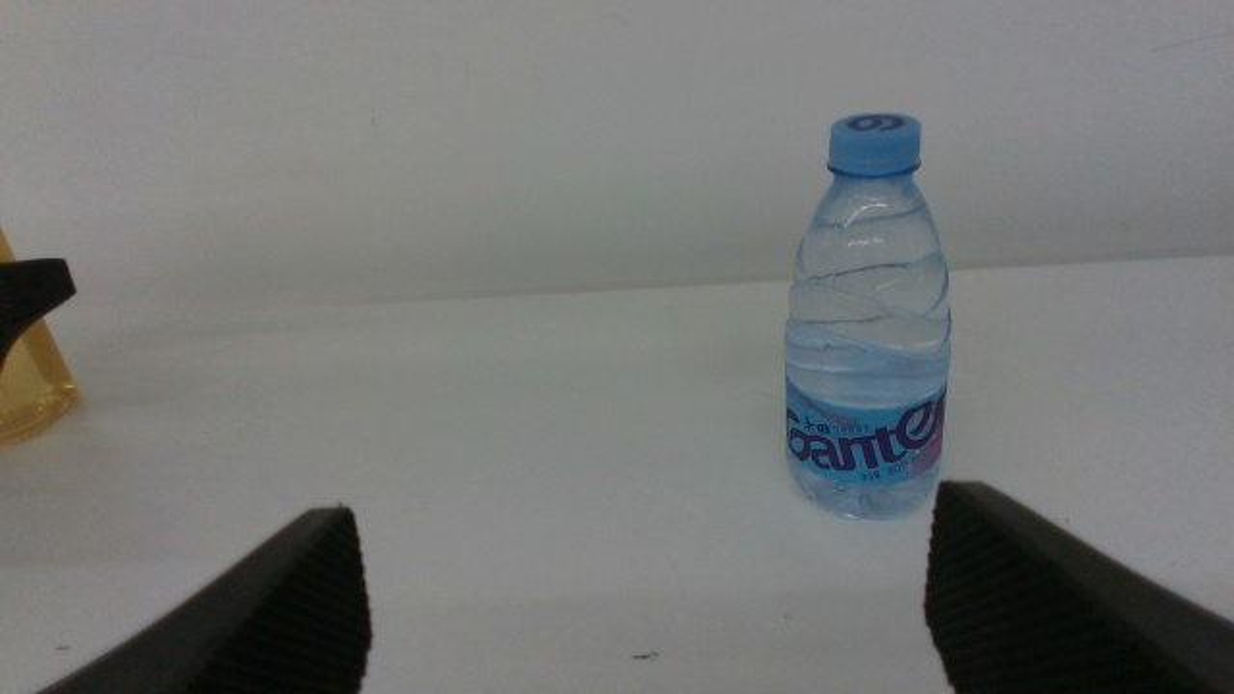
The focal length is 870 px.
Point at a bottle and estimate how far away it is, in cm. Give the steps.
Position in the image: (868, 330)
Endpoints: (867, 114), (867, 517)
Span in pixels = 517 - 114 = 403 px
Physical span ≈ 15.9 cm
Depth = focal length · physical span / span in pixels = 870 · 15.9 / 403 = 34.3 cm
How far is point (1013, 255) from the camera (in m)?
0.649
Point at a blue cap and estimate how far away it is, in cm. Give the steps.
Position in the image: (876, 137)
Endpoints: (830, 145), (918, 145)
Span in pixels = 918 - 830 = 88 px
Physical span ≈ 3.0 cm
Depth = focal length · physical span / span in pixels = 870 · 3.0 / 88 = 29.7 cm
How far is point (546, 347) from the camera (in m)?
0.547
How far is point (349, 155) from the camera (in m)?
0.626
